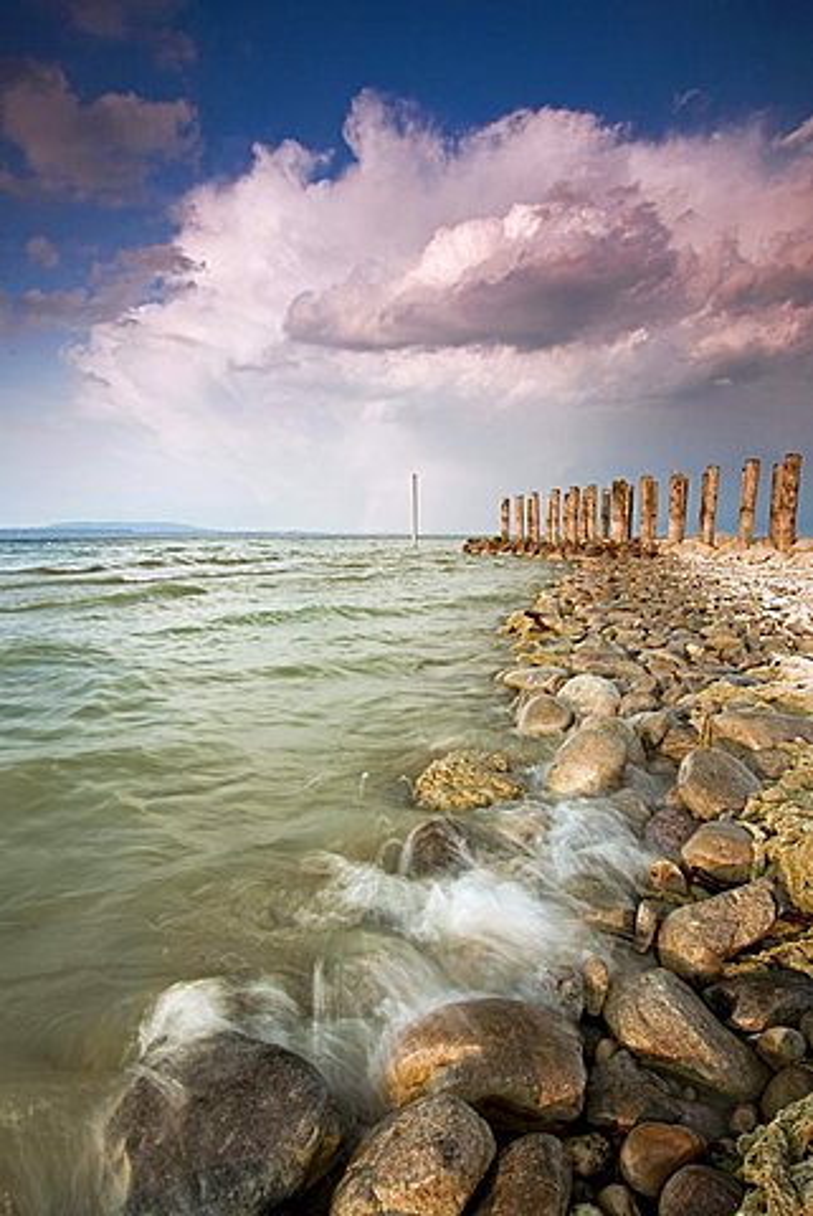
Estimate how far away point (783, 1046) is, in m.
2.011
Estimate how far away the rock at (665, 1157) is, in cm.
165.8
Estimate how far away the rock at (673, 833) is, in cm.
338.7
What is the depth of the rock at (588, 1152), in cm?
172.9
